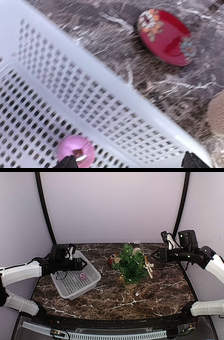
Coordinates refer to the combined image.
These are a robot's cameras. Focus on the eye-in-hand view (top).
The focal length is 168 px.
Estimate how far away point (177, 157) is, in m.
0.181
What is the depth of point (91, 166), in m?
0.207
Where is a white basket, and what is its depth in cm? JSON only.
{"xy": [33, 80], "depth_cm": 21.9}
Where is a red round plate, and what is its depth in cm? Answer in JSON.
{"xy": [165, 37], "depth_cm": 36.7}
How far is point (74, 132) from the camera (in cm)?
22.1
